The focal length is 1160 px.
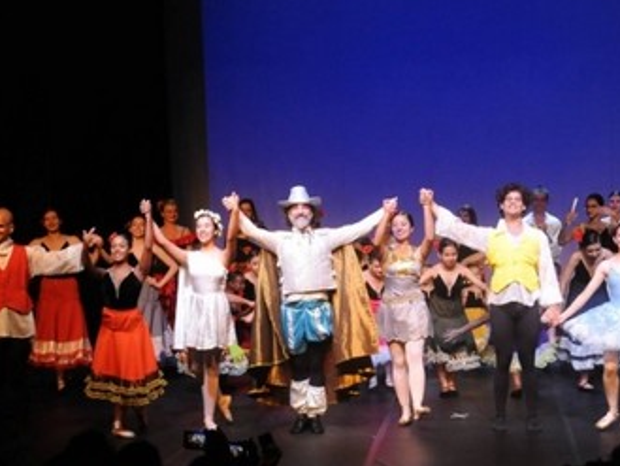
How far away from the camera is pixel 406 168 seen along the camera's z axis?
37.0 ft

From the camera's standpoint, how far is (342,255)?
24.8ft

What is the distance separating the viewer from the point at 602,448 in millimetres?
6799

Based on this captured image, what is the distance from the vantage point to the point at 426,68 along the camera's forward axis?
36.8ft

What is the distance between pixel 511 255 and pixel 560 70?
174 inches

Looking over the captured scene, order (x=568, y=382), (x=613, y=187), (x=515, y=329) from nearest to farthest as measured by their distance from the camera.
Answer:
1. (x=515, y=329)
2. (x=568, y=382)
3. (x=613, y=187)

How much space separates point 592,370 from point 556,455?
2.24 metres

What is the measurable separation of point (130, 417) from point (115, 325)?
940 mm

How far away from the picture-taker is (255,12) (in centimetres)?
1148

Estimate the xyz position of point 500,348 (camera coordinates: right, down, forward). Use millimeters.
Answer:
(1185, 715, 7210)

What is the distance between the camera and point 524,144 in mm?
11081

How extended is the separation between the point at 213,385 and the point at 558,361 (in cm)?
324

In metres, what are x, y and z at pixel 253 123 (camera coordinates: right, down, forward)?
(-0.56, -1.08, 11.56)

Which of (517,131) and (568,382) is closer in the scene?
(568,382)

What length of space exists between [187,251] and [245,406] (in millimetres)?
1473

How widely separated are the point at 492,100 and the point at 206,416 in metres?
5.03

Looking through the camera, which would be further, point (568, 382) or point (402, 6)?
point (402, 6)

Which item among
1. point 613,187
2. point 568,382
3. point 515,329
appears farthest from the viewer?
point 613,187

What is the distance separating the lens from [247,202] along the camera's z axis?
369 inches

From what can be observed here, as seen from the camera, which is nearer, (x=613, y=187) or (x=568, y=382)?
(x=568, y=382)

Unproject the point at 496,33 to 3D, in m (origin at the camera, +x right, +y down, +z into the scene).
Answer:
(1.76, -1.88, 11.10)

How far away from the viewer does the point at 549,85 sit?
11.0 metres

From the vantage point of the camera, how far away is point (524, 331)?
710cm
